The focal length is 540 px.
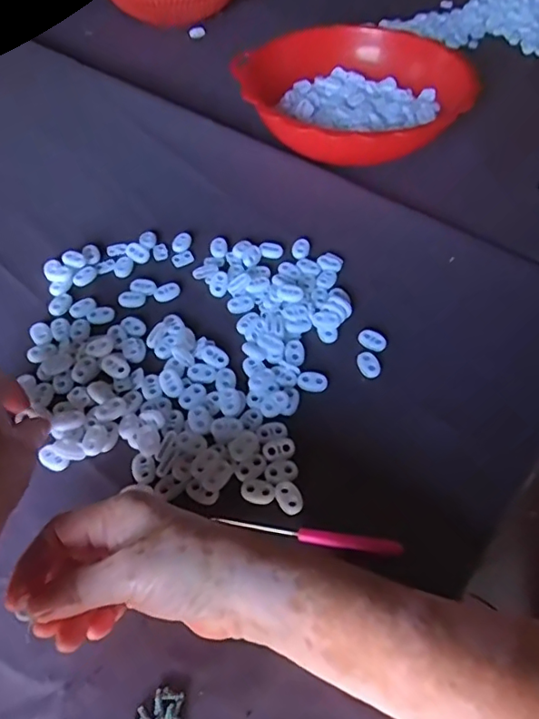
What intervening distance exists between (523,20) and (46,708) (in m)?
0.977

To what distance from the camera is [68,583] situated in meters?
0.258

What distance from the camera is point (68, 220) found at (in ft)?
1.685

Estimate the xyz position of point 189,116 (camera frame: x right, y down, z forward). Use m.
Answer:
(-0.095, -0.287, 0.635)

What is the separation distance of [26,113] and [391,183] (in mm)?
424

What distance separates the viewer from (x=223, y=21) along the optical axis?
0.854 meters

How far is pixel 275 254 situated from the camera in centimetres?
48.7

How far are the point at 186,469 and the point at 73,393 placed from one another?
0.108 m

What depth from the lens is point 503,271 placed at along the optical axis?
0.483m

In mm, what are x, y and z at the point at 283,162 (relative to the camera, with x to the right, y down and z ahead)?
(15, -206, 563)

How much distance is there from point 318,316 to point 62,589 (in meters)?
0.266

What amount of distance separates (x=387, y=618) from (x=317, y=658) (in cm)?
3.9

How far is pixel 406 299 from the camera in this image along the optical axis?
0.444 meters

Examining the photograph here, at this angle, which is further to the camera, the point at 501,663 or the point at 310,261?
the point at 310,261

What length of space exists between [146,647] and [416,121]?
0.569m

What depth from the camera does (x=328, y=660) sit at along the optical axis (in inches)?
10.14

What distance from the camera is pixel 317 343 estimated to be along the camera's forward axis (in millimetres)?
433

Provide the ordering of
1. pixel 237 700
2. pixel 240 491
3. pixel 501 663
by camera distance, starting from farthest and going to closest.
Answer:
pixel 240 491
pixel 237 700
pixel 501 663

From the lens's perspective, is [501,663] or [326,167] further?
[326,167]

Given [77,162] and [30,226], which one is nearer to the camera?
[30,226]

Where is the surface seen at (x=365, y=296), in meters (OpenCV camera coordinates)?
(0.080, -0.053, 0.449)

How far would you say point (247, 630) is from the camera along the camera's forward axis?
10.11 inches

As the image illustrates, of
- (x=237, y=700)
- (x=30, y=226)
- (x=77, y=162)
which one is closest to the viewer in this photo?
(x=237, y=700)
